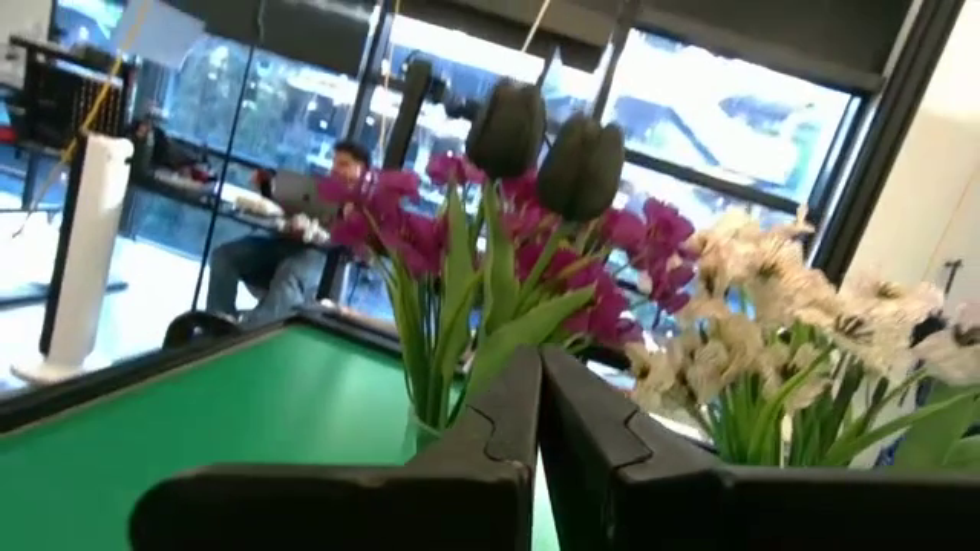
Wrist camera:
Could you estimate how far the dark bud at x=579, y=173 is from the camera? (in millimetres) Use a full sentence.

The distance between the lens and the dark bud at x=579, y=173 is 219 millimetres.

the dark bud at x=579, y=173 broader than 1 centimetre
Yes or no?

Yes

